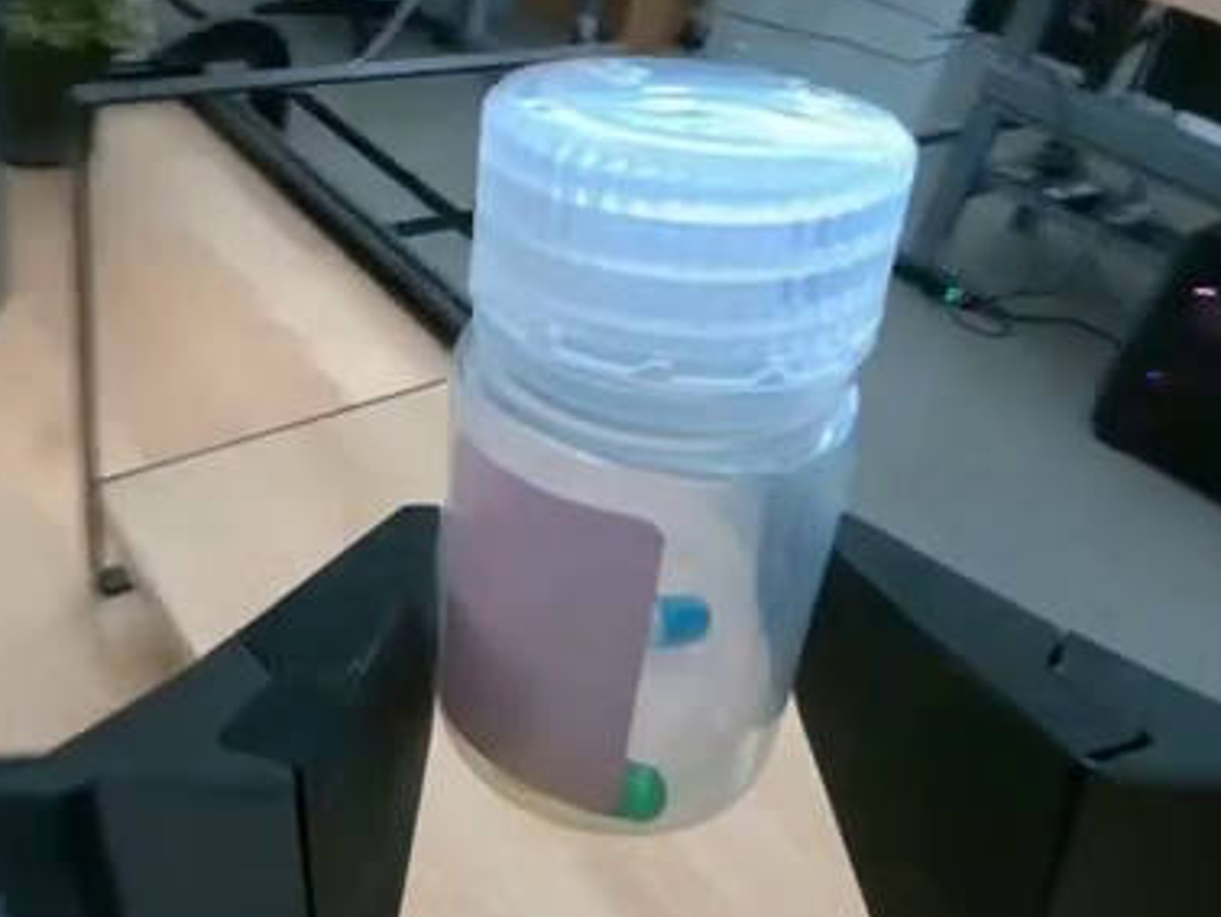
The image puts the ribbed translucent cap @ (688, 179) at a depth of 69 millimeters.
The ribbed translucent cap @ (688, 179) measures 30 millimeters across.
